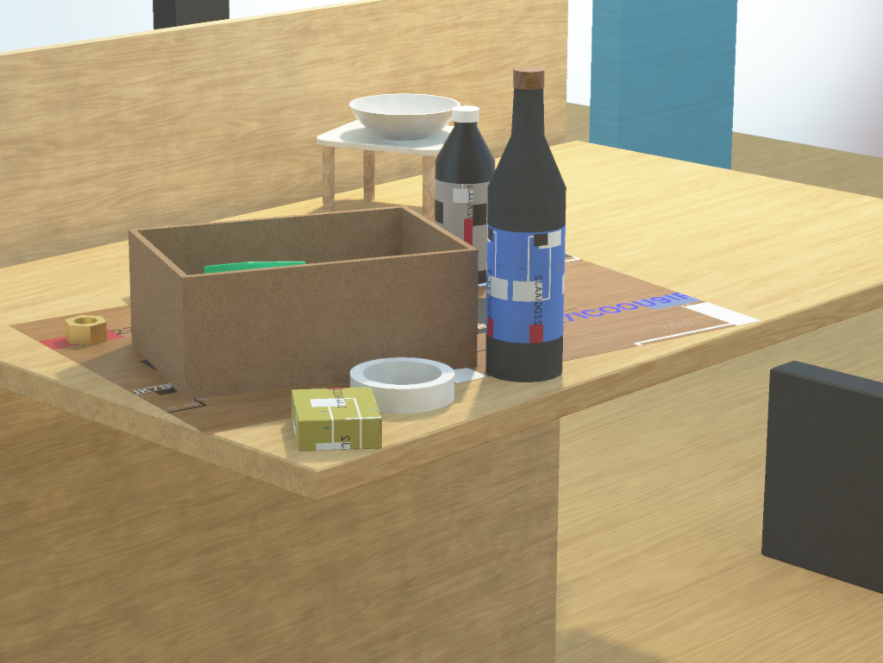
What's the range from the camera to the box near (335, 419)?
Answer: 210cm.
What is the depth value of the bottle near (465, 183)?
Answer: 262cm.
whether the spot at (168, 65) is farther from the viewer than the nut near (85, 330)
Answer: Yes.
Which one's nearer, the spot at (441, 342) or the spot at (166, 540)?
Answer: The spot at (441, 342).
